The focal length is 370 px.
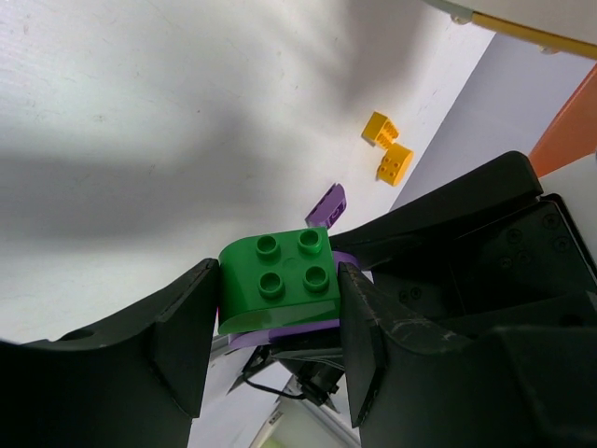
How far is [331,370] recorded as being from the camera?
59.4 cm

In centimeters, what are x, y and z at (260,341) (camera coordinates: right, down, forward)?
(-1.3, 4.9, 15.7)

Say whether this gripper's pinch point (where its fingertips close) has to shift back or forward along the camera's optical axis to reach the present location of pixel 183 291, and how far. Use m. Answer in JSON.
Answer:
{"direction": "back", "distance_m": 0.044}

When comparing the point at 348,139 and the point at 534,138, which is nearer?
the point at 348,139

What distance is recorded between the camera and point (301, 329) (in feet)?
0.487

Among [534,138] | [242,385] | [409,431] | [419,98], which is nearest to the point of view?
[409,431]

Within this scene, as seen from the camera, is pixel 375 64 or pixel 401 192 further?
pixel 401 192

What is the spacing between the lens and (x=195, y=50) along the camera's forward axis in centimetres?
20.5

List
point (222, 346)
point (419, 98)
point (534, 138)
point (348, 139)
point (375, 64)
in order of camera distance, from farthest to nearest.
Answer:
point (534, 138) → point (419, 98) → point (222, 346) → point (348, 139) → point (375, 64)

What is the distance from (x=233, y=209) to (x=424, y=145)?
1.758 feet

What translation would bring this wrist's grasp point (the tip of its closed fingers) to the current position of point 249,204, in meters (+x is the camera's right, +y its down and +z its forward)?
(-0.034, -0.038, 0.192)

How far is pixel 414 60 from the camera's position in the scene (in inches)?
18.01

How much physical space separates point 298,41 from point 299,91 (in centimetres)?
4.3

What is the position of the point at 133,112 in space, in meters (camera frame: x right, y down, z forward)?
(-0.085, -0.062, 0.197)

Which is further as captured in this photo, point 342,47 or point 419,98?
point 419,98

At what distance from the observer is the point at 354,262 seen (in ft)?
0.539

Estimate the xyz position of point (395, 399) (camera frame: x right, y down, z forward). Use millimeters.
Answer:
(19, 31, 67)

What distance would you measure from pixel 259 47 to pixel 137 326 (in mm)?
215

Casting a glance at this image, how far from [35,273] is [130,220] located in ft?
0.195

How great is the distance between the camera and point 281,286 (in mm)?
127

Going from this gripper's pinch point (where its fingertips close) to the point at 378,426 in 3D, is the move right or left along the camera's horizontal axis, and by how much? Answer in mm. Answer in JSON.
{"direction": "right", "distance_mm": 25}

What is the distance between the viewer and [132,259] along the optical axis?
0.258 metres

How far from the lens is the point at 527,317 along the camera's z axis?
0.431 feet

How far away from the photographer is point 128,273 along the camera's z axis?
0.263 m

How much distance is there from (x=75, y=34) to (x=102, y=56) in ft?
0.048

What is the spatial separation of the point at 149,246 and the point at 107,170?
0.077 metres

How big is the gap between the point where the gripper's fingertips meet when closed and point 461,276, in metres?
0.081
